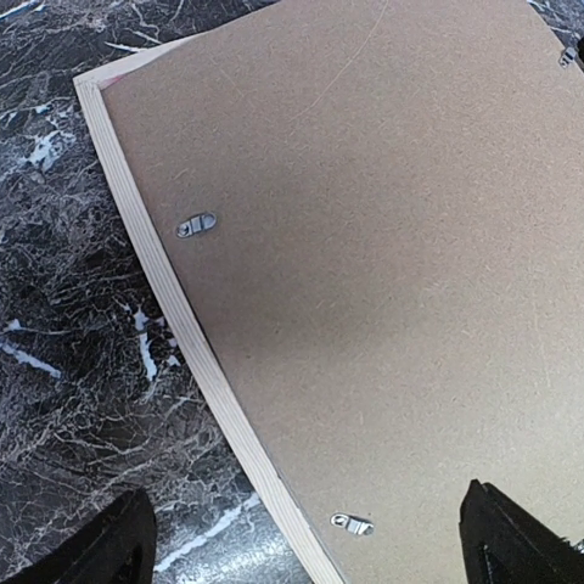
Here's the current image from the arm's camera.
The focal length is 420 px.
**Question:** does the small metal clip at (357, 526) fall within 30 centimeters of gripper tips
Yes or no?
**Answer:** Yes.

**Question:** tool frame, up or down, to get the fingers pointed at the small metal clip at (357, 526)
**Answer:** Down.

